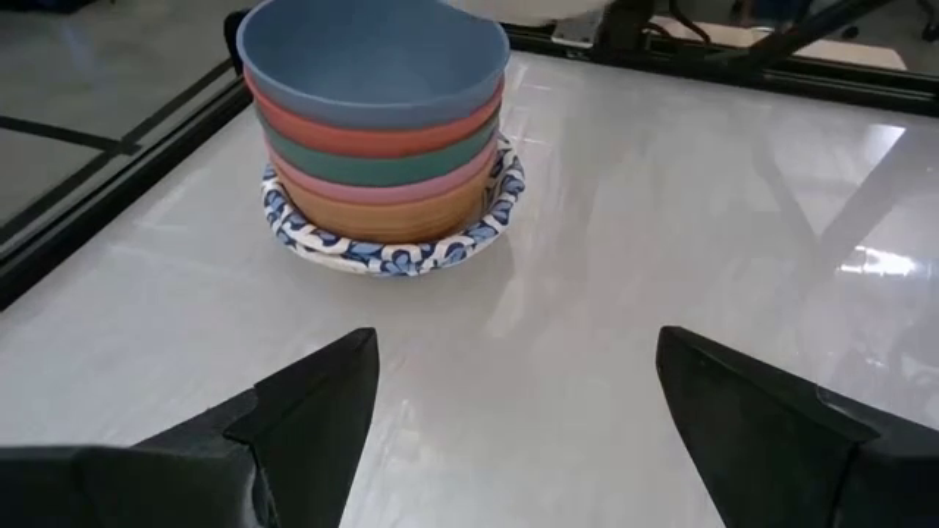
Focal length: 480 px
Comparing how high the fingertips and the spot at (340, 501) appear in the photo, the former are higher.
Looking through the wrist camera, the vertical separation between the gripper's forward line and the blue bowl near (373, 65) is 0.076 metres up.
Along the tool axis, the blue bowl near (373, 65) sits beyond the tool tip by 0.271 metres.
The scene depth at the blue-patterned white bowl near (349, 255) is 0.301 metres.
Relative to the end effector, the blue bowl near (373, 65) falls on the left.
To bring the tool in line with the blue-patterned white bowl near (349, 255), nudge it left.
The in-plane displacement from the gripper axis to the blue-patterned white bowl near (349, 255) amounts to 0.089 metres left and 0.040 metres down.
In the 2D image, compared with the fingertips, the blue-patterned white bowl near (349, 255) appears higher.
